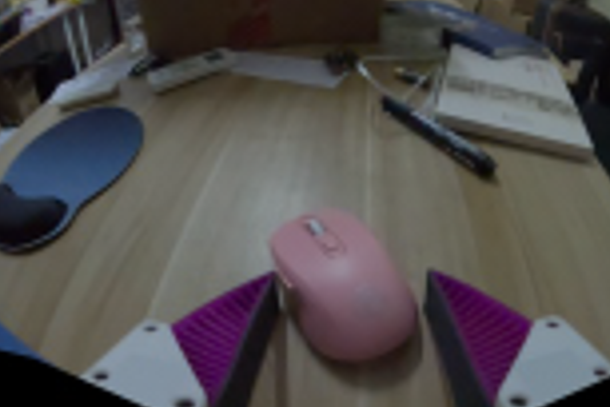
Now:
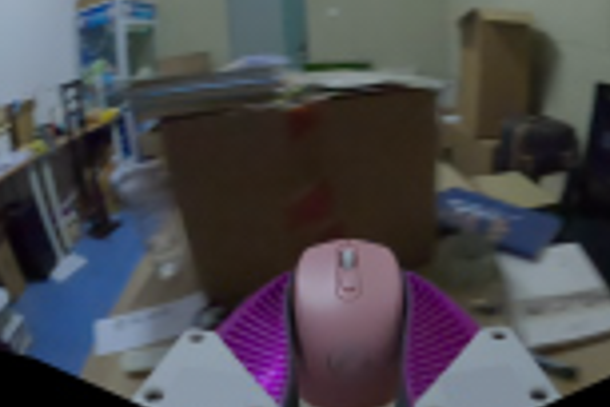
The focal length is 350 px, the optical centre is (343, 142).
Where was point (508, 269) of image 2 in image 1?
[456, 54]
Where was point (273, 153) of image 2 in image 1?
out of view
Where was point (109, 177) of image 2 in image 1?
hidden
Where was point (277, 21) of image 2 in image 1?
out of view
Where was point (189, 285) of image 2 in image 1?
[147, 51]
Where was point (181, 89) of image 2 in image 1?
out of view
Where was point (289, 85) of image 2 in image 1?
out of view
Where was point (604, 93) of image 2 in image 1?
out of view
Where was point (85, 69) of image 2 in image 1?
out of view
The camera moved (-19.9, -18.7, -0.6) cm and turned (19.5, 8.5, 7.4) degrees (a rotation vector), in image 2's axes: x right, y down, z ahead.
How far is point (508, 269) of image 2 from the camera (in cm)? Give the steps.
Same point in image 1: (456, 54)
Lens distortion: too large to triangulate
Depth by eye ≈ 51.8 cm
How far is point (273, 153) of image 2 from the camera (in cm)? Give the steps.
Same point in image 1: out of view, so can't triangulate
Depth by eye ≈ 46.8 cm
